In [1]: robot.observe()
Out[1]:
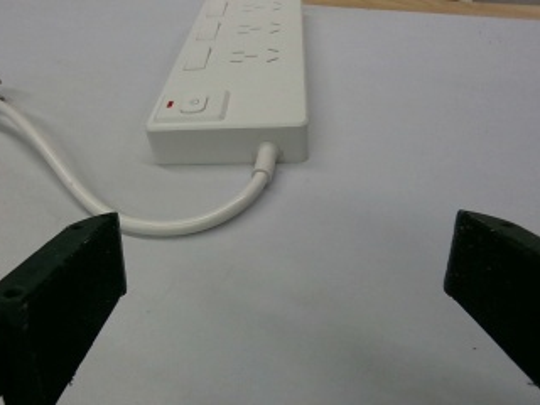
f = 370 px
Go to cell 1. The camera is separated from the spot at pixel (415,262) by 0.15 m.
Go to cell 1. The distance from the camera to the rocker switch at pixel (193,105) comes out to 0.20 m.
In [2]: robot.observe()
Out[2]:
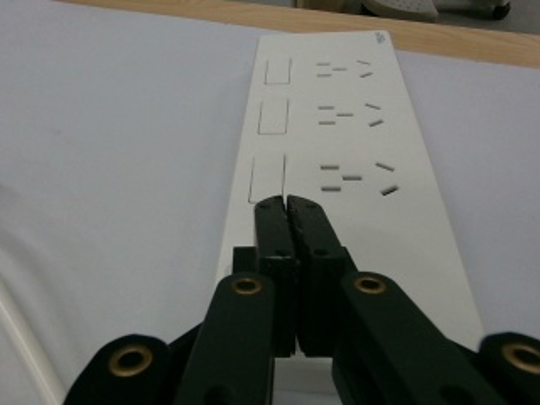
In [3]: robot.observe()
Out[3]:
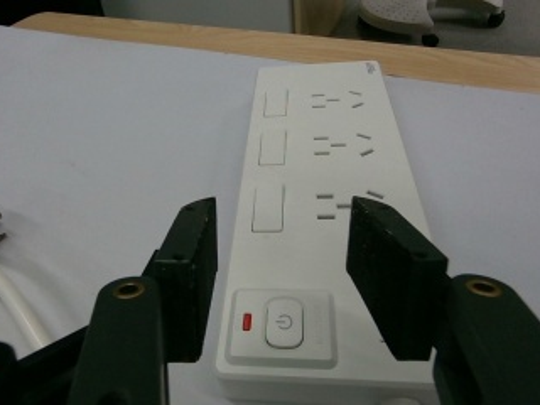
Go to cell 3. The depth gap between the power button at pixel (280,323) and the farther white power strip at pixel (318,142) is 0.07 m.
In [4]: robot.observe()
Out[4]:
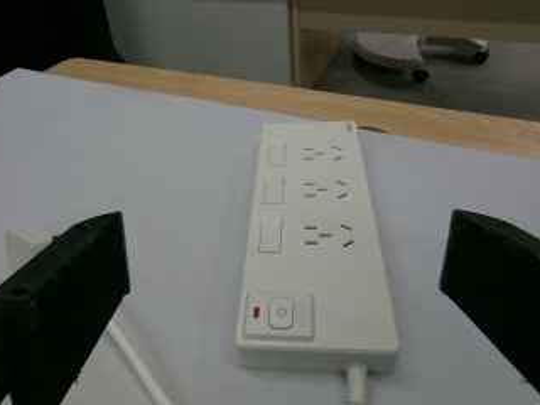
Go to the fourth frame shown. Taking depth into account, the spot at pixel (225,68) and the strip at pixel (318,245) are 1.49 m apart.
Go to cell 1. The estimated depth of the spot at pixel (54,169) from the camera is 0.19 m.
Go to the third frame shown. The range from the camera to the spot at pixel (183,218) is 0.09 m.
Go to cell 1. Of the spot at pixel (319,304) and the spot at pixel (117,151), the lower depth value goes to the spot at pixel (319,304).
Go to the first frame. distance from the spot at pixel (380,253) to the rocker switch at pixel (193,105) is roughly 0.12 m
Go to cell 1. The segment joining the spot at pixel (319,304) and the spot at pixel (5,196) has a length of 0.18 m.
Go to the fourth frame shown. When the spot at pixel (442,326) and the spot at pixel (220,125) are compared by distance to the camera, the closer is the spot at pixel (442,326).
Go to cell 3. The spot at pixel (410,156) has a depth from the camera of 0.22 m.
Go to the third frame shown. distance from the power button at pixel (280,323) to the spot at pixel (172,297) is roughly 0.07 m
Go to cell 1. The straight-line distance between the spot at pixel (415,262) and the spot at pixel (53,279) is 0.13 m.
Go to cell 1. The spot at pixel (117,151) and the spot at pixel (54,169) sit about 0.04 m from each other.
